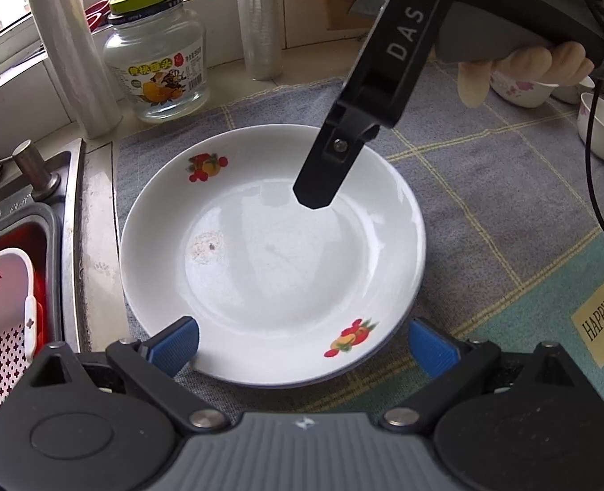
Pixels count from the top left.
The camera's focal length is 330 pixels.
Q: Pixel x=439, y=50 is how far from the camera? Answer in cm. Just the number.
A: 13.1
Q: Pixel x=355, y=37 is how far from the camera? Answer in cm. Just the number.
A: 45.5
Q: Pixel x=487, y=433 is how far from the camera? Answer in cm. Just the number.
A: 4.9
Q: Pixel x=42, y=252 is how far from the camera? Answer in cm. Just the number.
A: 24.9
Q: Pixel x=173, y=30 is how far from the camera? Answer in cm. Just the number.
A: 26.1
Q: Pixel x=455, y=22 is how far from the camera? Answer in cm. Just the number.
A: 11.2
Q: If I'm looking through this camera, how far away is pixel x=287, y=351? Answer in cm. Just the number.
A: 16.8
